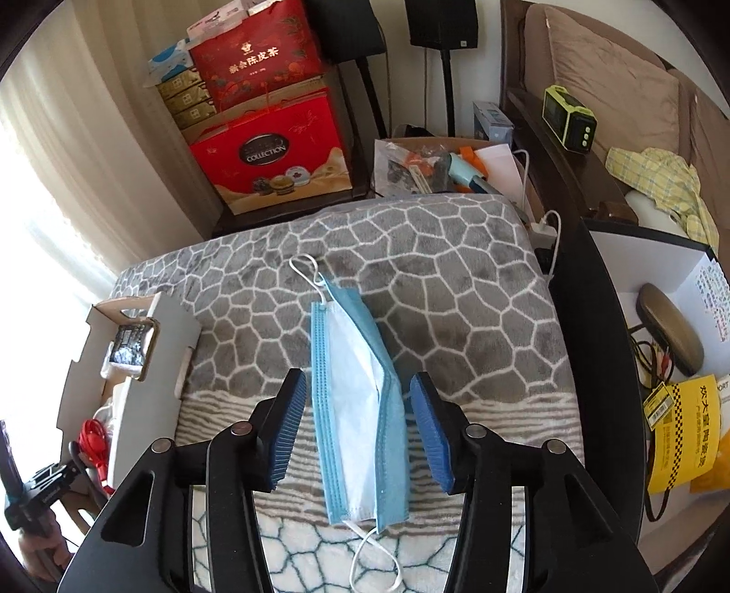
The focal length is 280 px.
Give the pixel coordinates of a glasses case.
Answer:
(670,328)

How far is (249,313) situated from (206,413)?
10.0 centimetres

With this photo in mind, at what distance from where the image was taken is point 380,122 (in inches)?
28.03

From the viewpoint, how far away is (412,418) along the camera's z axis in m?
0.17

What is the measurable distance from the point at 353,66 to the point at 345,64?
28mm

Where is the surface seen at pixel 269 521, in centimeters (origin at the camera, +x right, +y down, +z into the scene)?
(-6.2, 15.3, 14.5)

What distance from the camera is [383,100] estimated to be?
636 millimetres

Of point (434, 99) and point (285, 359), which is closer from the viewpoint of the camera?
point (285, 359)

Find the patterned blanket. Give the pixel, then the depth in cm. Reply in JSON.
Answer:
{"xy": [456, 273], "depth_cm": 22.5}

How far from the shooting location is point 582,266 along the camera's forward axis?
19.6 cm

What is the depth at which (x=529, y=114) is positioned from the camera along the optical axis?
0.45 metres

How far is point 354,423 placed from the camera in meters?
0.15

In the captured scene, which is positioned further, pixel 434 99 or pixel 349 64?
pixel 434 99

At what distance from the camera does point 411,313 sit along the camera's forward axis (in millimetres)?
215

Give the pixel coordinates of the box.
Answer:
(137, 365)

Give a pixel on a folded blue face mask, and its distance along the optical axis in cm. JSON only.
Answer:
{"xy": [360, 411], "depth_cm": 15.7}

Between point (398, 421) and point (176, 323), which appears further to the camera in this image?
point (176, 323)

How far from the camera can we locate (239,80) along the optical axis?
43.9 cm

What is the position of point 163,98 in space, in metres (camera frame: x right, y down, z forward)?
(-0.496, -0.520, 0.437)

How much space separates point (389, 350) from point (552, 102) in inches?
21.68

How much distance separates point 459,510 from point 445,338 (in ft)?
0.40
